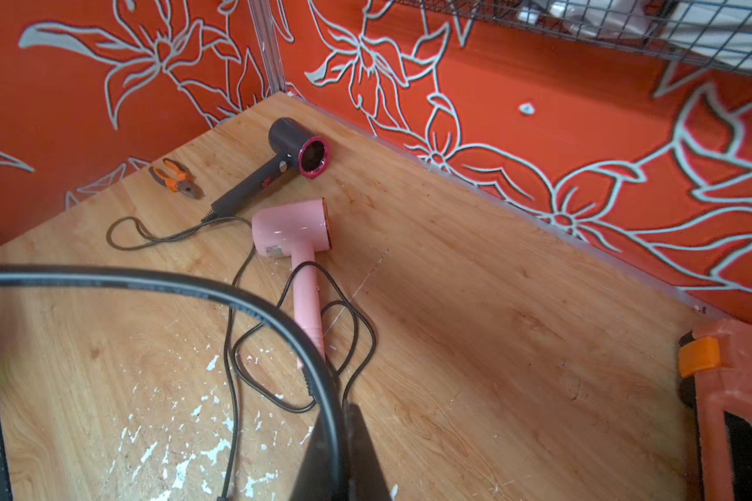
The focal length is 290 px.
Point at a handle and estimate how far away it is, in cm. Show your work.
Location: (234, 198)
Endpoints: (216, 214), (288, 159)
Size in the image = sqrt((288 - 216)^2 + (214 - 159)^2) = 91 px
Real size ≈ 16.1 cm
Depth = focal length * real size / size in the image = 290 * 16.1 / 91 = 51.3 cm
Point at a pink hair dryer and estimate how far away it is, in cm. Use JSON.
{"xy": [289, 227], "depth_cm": 42.3}
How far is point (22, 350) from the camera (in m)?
0.419
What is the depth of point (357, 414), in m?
0.087
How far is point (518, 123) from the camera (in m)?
0.437
